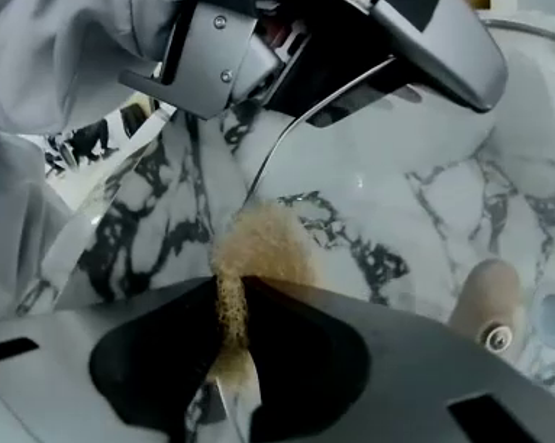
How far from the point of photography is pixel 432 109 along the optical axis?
18.7cm

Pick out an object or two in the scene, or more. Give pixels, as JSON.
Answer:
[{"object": "yellowish sponge", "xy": [265, 246]}]

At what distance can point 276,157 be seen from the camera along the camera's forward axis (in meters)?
0.23

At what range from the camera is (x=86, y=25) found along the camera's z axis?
0.181 feet

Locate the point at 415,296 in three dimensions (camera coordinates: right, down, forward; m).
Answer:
(0.115, 0.066, 0.176)

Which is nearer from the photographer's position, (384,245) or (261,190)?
(384,245)

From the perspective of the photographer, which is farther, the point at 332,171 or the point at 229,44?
the point at 332,171

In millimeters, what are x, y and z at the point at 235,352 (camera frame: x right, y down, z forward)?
(-17, 62, 98)

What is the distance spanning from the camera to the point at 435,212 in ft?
0.70

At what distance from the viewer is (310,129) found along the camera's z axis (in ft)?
0.67

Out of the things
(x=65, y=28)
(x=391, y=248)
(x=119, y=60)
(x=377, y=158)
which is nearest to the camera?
(x=65, y=28)

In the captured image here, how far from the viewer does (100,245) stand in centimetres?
6.6

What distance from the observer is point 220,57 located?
0.272 ft

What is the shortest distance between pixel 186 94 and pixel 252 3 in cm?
5.6

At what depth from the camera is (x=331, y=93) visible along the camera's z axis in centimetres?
11.4

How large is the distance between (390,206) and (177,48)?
242 mm
